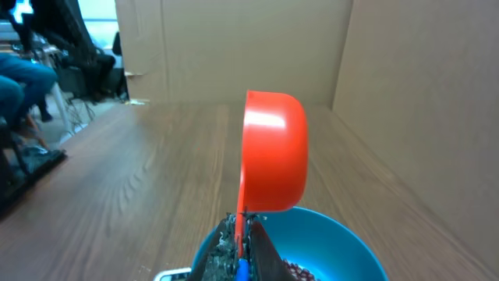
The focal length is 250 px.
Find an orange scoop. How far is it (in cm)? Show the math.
Position in the image: (274, 129)
Opposite edges: (241, 173), (305, 178)
Apparent size = √((305 − 241)² + (178 − 173)²) = 64 px
Physical size ≈ 2.9 cm
Distance = focal length × physical size / apparent size = 250 × 2.9 / 64 = 11.3 cm
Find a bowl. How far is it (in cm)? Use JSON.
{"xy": [314, 242], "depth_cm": 28.4}
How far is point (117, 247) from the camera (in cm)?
36.2
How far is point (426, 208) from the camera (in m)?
0.456
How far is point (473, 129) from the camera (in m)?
0.365
